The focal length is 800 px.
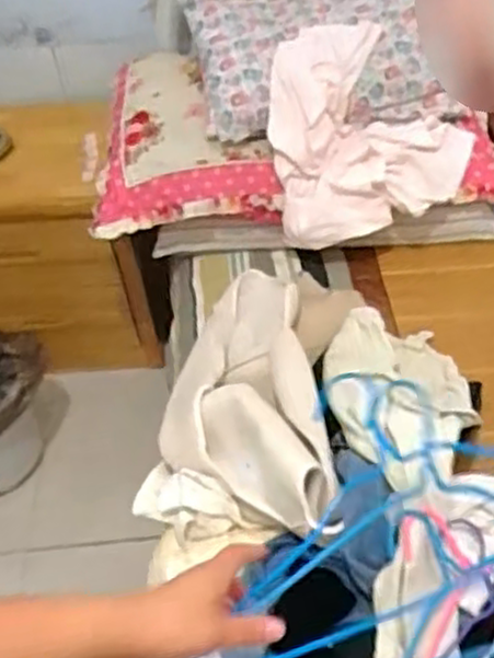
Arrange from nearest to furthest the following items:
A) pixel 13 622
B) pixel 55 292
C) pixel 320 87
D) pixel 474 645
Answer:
1. pixel 13 622
2. pixel 474 645
3. pixel 320 87
4. pixel 55 292

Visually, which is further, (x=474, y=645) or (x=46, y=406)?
(x=46, y=406)

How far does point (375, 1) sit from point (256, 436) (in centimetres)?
87.0

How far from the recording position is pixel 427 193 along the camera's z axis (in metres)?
1.403

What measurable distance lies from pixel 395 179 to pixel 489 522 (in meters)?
0.647

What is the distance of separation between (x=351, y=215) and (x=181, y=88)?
1.426ft

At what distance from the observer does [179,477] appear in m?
1.167

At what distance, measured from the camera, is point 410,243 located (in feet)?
4.980

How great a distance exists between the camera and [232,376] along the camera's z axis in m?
1.283

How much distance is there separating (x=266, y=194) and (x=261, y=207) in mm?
26

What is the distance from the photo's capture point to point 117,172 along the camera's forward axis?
1.519 m

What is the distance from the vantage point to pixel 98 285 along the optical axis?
72.06 inches

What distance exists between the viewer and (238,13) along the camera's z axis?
4.984ft

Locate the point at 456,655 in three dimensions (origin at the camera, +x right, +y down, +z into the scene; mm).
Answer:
(252, 394, 929)

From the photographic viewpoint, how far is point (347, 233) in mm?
1448

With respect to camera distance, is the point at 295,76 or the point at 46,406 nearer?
the point at 295,76

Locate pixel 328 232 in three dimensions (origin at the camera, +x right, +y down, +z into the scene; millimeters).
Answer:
(151, -177, 1463)

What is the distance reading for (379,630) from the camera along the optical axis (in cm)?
94.0

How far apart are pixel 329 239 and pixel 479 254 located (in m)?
0.292

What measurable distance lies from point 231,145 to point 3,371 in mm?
636

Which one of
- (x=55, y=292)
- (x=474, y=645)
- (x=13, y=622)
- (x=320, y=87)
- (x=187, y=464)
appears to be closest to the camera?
(x=13, y=622)

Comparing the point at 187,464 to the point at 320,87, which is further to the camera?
the point at 320,87

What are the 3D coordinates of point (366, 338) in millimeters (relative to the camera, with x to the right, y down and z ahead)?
(195, 16, 1285)
